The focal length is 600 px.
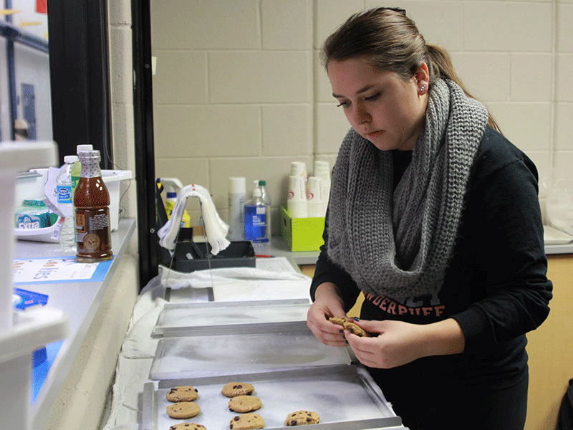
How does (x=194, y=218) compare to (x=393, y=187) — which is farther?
(x=194, y=218)

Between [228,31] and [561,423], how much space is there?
7.68ft

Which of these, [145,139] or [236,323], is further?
[145,139]

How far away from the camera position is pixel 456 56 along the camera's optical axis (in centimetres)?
295

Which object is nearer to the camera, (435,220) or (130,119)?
(435,220)

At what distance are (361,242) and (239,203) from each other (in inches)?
56.8

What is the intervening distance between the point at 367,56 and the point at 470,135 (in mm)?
282

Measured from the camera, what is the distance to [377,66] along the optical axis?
4.16 feet

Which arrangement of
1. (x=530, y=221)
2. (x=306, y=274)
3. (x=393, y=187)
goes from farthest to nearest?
1. (x=306, y=274)
2. (x=393, y=187)
3. (x=530, y=221)

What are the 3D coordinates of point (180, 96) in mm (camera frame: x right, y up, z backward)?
(-495, 552, -2820)

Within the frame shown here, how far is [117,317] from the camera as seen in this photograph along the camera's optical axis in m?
1.56

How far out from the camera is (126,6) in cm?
207

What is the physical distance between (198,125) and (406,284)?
5.77 ft

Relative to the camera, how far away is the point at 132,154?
2.15 meters

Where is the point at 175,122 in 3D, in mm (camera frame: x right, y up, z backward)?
(-521, 434, -2836)

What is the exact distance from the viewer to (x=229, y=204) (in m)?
2.86

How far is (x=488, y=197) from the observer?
1241mm

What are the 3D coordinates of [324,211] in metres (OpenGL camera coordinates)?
(0.17, 0.01, -2.77)

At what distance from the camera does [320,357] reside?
1446 mm

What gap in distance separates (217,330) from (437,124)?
77 centimetres

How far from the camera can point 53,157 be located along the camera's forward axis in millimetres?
438

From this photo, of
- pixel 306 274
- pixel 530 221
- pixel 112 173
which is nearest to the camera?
pixel 530 221

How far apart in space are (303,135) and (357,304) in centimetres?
88
